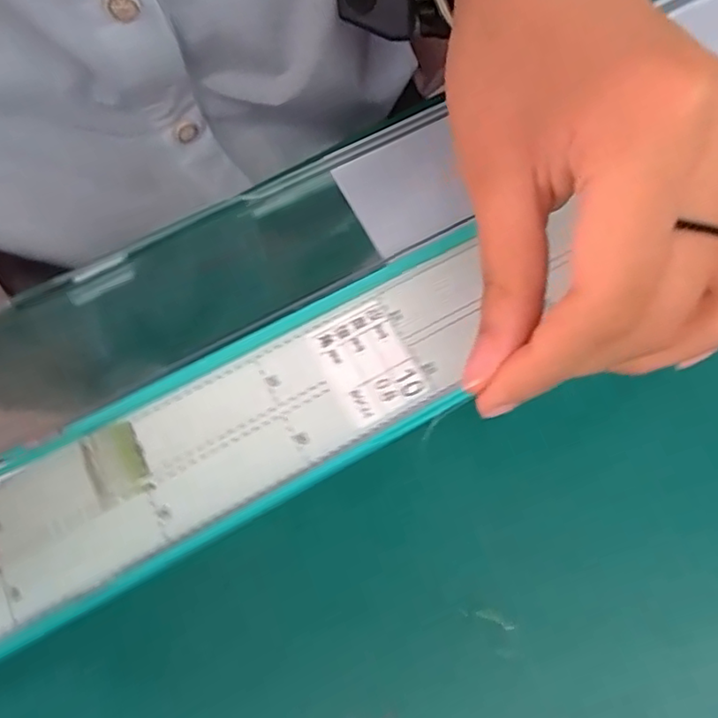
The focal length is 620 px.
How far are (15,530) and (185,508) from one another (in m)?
0.06

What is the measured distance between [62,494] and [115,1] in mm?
170

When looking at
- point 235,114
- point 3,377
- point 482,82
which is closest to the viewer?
point 482,82

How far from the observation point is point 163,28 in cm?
22.1

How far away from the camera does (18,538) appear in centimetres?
21.9

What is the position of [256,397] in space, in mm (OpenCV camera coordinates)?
(-34, 13, 221)

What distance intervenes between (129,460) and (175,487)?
0.02 meters

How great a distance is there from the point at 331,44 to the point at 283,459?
19.2 cm

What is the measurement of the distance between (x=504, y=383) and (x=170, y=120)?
0.21 m

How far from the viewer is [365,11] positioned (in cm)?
23.1

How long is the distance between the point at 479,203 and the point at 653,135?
0.182 ft

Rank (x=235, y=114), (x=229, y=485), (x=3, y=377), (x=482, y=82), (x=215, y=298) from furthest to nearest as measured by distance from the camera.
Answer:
(x=215, y=298)
(x=3, y=377)
(x=235, y=114)
(x=229, y=485)
(x=482, y=82)

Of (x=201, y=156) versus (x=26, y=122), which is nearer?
(x=26, y=122)

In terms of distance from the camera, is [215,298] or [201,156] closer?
[201,156]

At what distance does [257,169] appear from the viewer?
0.35 meters

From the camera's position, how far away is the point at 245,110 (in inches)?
12.17

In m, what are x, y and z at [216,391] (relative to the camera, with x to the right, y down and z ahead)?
(-0.048, 0.011, 0.223)

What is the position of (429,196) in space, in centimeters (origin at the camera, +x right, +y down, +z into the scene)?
(2.9, -6.3, 23.3)

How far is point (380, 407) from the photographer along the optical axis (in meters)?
0.21

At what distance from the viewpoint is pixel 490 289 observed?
0.528 ft

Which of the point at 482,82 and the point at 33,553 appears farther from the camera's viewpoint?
the point at 33,553

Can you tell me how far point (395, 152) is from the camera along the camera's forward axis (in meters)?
0.24

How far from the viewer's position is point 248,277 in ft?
1.36
